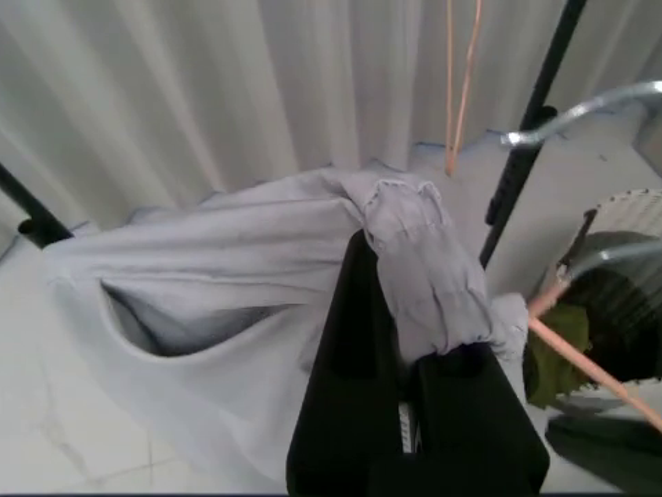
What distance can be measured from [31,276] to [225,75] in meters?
0.89

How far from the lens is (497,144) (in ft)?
5.17

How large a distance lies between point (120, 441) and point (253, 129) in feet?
3.02

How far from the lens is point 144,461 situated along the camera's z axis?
3.721 feet

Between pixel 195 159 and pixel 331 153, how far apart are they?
43.0 centimetres

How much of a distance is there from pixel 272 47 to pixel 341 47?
0.17 meters

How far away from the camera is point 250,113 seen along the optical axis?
1283 mm

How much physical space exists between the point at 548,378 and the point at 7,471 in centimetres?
129.6

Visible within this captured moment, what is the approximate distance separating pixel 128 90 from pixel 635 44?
1507 mm

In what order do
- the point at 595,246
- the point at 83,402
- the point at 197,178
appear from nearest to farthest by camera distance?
the point at 595,246, the point at 83,402, the point at 197,178

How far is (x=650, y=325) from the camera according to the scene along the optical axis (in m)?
1.07

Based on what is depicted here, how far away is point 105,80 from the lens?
1.08 meters

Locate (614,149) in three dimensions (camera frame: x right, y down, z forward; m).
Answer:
(1.014, -0.353, 1.548)

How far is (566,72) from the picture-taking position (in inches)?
54.25

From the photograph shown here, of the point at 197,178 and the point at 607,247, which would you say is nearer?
the point at 607,247

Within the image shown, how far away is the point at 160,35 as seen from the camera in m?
1.00

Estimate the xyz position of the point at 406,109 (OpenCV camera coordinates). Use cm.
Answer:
(22.5, -41.1, 132.0)

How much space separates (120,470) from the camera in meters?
1.13

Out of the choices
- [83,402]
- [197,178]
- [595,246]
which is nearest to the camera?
[595,246]

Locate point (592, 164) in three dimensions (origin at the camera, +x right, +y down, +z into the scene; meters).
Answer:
(0.914, -0.291, 1.519)

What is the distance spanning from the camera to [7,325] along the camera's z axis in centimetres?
135.2

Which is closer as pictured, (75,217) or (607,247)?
(607,247)
